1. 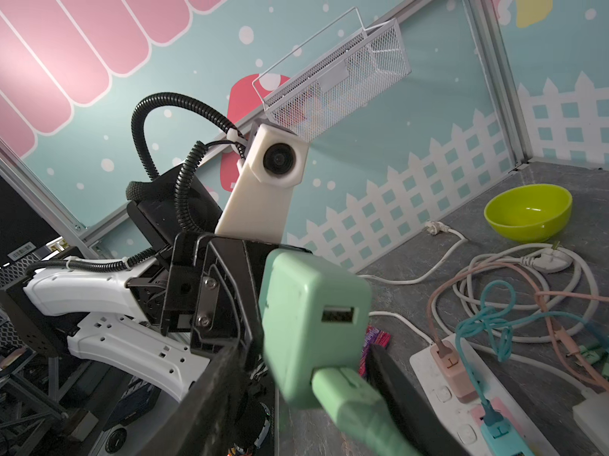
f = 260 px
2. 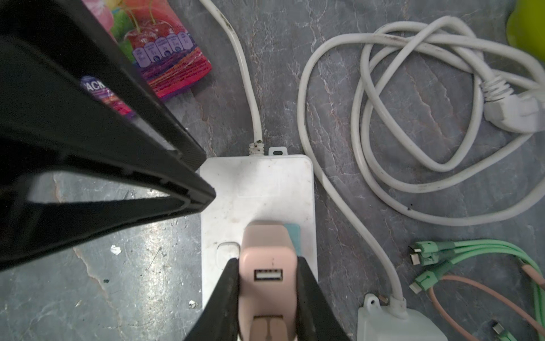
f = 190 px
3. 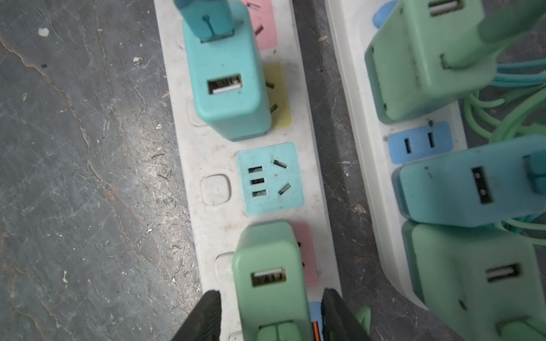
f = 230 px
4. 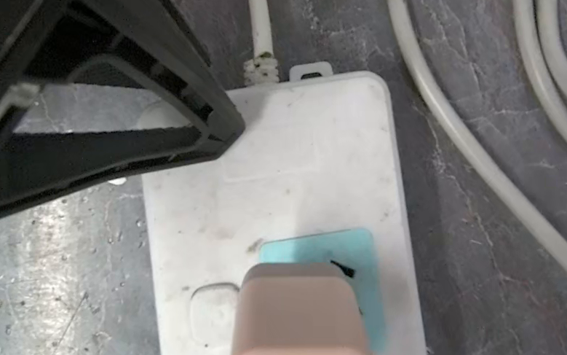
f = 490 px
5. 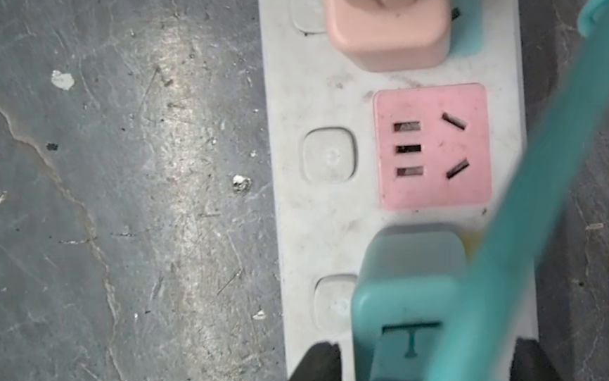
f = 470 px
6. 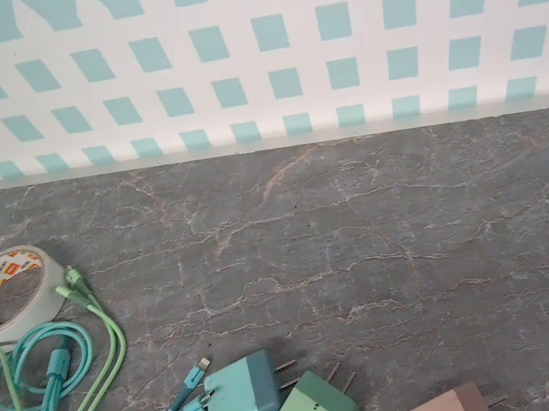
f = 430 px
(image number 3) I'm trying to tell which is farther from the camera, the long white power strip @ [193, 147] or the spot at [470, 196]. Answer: long white power strip @ [193, 147]
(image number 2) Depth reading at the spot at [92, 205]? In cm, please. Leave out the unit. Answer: 6.9
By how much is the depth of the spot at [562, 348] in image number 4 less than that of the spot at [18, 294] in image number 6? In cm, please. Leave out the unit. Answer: 26.1
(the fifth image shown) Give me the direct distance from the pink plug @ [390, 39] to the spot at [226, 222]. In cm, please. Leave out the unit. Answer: 10.8
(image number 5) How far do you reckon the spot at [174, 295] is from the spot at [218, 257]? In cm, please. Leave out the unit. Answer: 2.1
